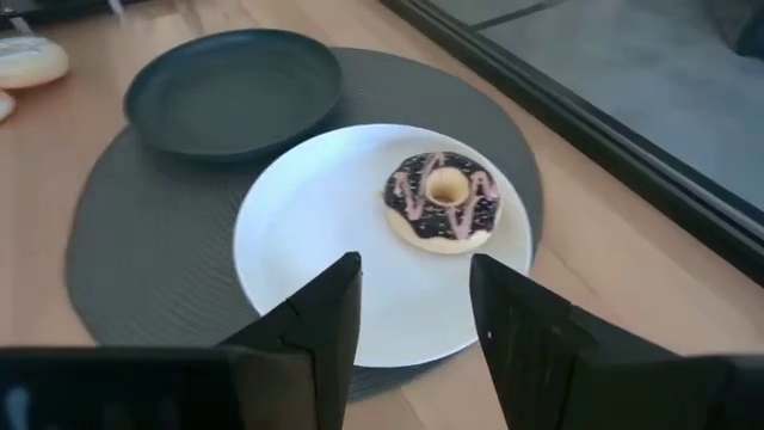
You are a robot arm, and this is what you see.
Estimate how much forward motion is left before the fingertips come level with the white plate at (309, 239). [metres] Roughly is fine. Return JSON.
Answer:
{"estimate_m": 0.15}
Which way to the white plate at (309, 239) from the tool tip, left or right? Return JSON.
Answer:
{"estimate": "left"}
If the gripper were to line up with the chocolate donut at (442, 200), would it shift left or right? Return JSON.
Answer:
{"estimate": "right"}
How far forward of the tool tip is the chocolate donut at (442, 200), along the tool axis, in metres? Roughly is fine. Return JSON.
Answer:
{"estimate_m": 0.16}
